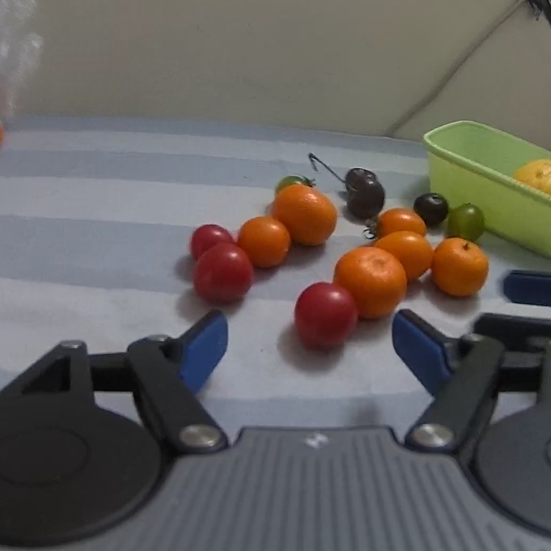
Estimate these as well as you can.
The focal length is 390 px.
need width of the red tomato located at (326,308)
I need it in mm.
Answer:
29 mm
How far off is the red tomato located at (326,308) from the blue-and-white striped cloth located at (55,236)? I need it in mm.
Answer:
173 mm
Which has the larger depth value, the blue-and-white striped cloth or the red tomato located at (326,308)?
Answer:
The blue-and-white striped cloth
Figure out whether the green basket or the small orange located at (264,238) is nearer the camera.
Answer:
The small orange
